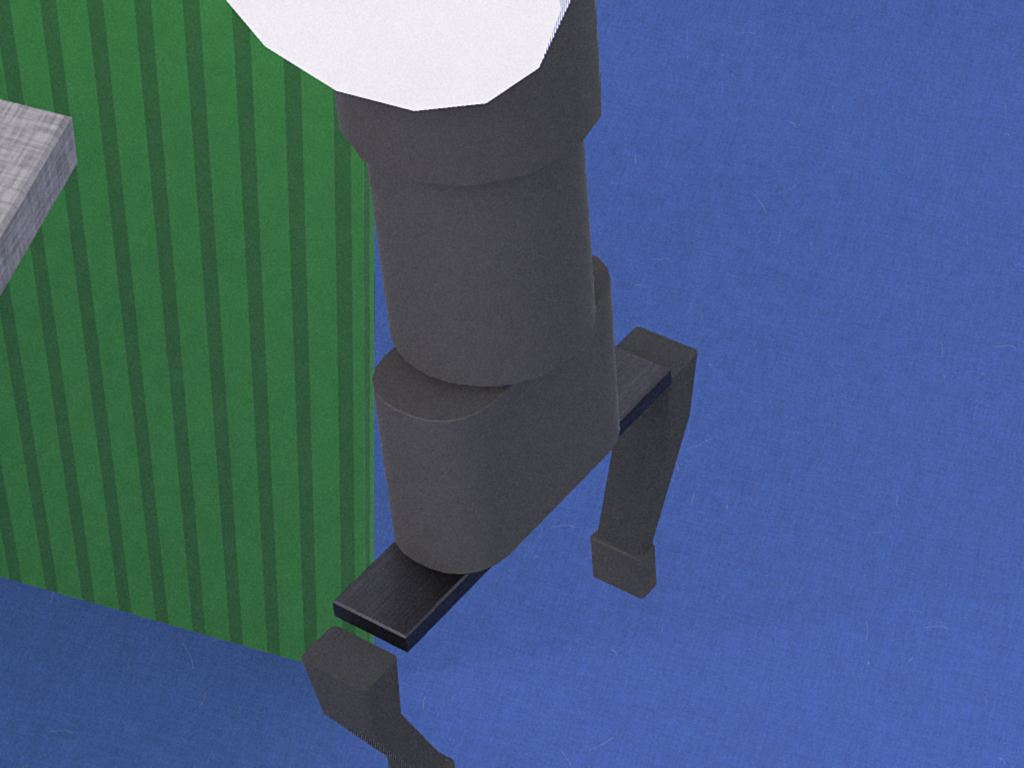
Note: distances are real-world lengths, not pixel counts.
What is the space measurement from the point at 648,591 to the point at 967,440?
1377 mm

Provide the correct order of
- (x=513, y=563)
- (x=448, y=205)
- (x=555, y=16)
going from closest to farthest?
(x=555, y=16) → (x=448, y=205) → (x=513, y=563)

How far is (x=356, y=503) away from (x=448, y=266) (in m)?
1.169

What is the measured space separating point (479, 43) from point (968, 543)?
5.068 ft

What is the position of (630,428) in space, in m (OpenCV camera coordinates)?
(0.033, 0.012, 0.741)

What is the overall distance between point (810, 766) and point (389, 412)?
1318mm

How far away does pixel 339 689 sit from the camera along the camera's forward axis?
649mm

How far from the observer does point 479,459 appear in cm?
63.7

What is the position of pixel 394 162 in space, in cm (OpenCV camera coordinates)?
(-2.6, -4.9, 58.7)

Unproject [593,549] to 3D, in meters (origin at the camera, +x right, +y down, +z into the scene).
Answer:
(0.023, 0.047, 0.758)

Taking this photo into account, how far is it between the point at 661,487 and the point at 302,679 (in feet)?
3.993

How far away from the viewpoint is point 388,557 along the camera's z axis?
2.188 ft

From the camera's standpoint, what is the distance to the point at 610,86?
233.5cm

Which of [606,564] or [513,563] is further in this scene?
[513,563]

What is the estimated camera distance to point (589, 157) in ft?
7.475

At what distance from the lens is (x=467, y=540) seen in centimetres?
65.3

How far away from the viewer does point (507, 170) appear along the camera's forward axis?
0.584 m

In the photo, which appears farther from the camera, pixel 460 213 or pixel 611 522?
pixel 611 522

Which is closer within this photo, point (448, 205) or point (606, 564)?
point (448, 205)

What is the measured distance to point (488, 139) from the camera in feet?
1.894

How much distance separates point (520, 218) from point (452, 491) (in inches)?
3.07

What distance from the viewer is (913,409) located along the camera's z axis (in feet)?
6.939

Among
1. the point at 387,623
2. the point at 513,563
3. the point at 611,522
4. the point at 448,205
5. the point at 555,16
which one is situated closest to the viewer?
the point at 555,16
